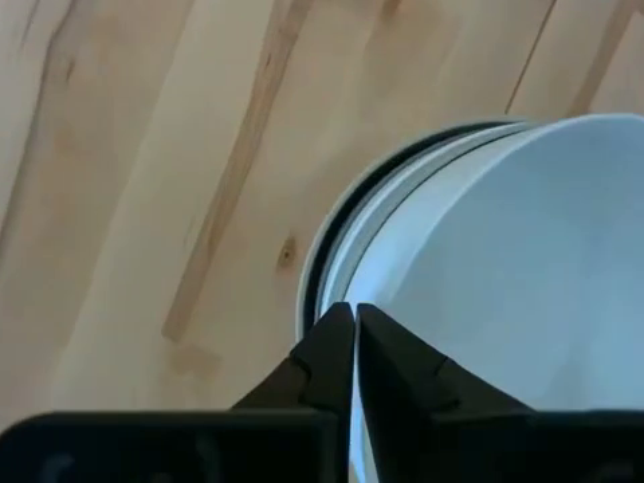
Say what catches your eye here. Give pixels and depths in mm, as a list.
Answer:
- top white bowl (553, 270): 157 mm

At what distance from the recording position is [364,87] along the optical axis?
231mm

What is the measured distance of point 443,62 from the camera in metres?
0.233

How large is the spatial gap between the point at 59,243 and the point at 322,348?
201mm

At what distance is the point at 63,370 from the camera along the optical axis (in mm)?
231

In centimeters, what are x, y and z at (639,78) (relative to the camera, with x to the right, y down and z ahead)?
(17.8, -9.1, 24.5)

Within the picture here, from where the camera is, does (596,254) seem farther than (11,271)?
No

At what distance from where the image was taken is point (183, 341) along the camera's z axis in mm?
235

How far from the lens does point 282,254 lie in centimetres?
23.5

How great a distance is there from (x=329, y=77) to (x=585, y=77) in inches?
5.63

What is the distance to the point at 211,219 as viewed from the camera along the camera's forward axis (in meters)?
0.230

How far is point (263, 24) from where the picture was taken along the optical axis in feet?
0.729

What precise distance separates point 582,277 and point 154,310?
201 mm

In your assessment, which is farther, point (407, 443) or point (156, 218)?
point (156, 218)

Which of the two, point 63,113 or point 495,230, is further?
point 63,113

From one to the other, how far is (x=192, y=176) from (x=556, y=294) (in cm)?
17.6

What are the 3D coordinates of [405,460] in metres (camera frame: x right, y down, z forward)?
(0.013, 0.033, 0.066)

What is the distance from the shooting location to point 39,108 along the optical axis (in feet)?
0.708
